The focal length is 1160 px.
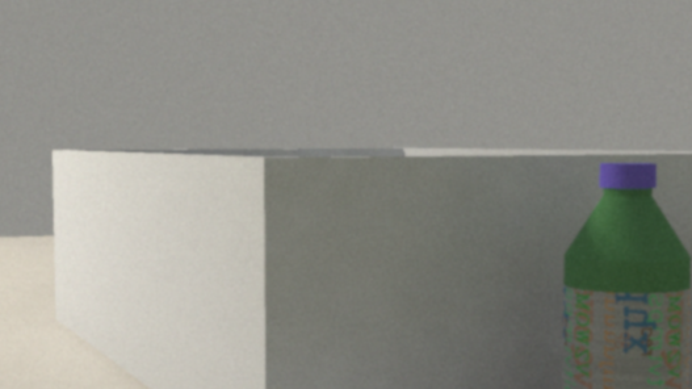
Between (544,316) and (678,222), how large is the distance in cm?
11.2

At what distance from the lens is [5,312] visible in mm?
1222

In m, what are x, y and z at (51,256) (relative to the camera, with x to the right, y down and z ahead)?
(-0.460, 0.097, 1.806)

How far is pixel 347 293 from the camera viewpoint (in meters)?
0.637

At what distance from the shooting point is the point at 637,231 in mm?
615

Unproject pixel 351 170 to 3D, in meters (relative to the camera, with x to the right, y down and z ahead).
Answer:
(0.003, -0.013, 0.635)

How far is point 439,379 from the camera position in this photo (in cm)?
66.4

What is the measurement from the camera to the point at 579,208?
2.293 ft

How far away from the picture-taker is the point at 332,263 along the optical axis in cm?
63.3

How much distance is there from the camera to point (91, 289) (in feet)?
3.315

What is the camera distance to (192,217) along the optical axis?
0.733 metres

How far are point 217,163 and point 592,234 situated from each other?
22.0cm

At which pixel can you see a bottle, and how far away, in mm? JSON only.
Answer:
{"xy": [627, 335], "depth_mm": 609}
